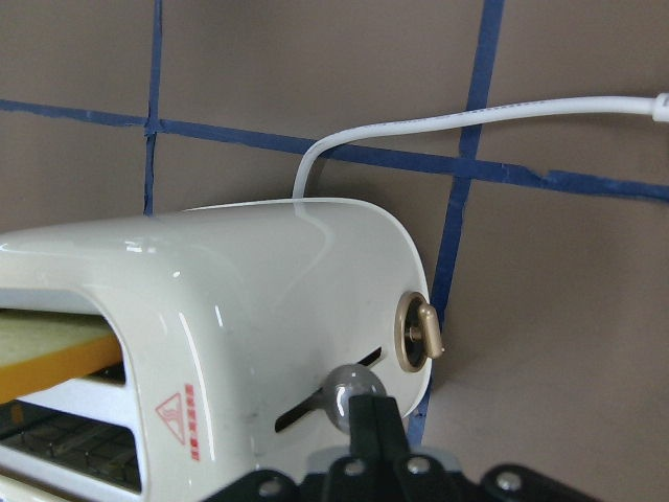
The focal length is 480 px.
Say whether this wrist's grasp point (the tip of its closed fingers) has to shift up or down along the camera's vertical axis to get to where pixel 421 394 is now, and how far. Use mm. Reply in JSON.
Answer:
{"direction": "down", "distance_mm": 21}

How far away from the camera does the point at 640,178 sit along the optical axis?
0.219m

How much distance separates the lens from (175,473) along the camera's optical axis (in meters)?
0.156

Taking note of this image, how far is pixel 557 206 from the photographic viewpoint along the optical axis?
23.8cm

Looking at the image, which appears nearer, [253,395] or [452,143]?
[253,395]

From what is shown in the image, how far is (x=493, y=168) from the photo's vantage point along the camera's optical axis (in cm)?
25.0

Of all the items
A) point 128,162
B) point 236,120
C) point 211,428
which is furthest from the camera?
point 128,162

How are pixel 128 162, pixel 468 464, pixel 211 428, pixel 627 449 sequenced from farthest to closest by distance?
1. pixel 128 162
2. pixel 468 464
3. pixel 627 449
4. pixel 211 428

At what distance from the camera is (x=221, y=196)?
0.344 meters

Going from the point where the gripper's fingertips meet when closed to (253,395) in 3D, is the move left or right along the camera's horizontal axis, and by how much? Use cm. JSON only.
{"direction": "left", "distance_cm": 3.7}

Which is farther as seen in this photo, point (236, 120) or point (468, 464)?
point (236, 120)

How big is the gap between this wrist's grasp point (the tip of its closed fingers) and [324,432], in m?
0.018

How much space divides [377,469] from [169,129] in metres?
0.315

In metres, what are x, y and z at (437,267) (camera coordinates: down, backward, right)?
(0.011, -0.272, 0.054)

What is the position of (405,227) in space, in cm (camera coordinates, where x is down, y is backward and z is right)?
(-1.2, -27.9, 3.7)

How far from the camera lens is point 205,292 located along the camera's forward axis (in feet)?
0.484

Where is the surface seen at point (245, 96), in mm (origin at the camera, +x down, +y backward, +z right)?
(-101, -323, -64)

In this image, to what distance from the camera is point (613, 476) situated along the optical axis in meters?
0.241

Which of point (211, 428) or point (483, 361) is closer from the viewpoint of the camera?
point (211, 428)

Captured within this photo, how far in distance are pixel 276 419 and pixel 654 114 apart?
0.196m

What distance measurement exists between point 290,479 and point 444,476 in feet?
0.114

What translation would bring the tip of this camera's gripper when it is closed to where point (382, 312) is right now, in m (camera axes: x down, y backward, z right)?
(-0.032, -0.053, 0.007)

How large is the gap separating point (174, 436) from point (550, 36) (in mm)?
235

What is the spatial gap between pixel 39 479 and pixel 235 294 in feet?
0.475

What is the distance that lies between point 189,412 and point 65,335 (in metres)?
0.074

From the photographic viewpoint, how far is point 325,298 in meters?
0.182

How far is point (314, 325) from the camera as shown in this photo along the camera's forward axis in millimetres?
172
